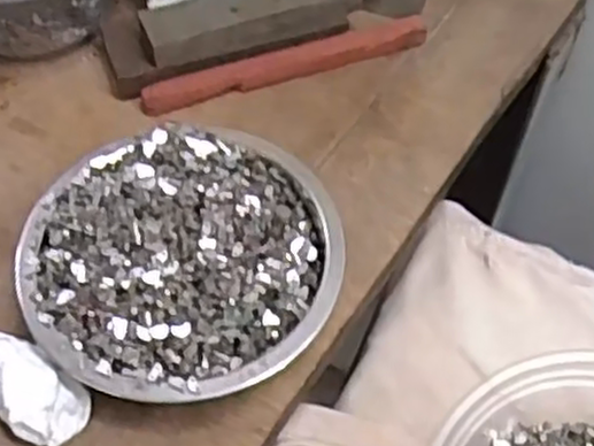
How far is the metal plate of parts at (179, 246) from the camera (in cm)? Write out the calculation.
Edges: (15, 262), (344, 262)
Physical size ≈ 13.0 cm
Size in pixels = 344 − 15 = 329 px
Focal length ≈ 840 px
Distance = focal length × physical size / size in pixels = 840 × 13.0 / 329 = 33.2 cm
